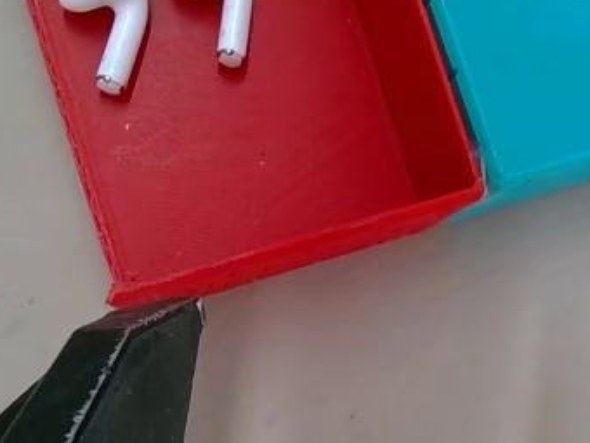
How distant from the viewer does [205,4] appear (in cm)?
15.6

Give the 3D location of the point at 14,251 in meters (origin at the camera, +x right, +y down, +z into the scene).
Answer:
(-0.054, 0.006, 0.140)

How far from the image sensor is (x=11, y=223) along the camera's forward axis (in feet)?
0.463

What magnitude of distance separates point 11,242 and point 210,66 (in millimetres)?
54

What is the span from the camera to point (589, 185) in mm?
166

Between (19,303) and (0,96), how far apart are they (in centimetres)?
4.2

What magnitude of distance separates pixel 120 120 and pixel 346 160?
0.048 metres

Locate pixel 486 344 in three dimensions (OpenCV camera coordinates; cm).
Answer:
(4.4, 2.8, 15.1)

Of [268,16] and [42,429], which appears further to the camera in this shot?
[268,16]

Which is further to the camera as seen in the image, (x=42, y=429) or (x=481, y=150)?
(x=481, y=150)

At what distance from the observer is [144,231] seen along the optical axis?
14.2 centimetres

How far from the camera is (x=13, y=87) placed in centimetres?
14.8

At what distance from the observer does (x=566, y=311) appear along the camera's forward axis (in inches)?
6.11

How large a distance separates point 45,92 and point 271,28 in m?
0.049

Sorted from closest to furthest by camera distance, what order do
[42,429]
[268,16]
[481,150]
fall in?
[42,429] < [481,150] < [268,16]

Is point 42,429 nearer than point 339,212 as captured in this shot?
Yes

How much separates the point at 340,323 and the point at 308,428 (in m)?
0.023

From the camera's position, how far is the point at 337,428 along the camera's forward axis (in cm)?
14.1

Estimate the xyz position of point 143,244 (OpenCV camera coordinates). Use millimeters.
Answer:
(-30, 5, 141)

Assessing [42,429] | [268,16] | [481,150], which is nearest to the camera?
[42,429]

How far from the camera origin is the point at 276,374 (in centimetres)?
14.3

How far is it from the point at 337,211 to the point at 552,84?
0.062m

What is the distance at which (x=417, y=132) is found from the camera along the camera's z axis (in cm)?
14.6
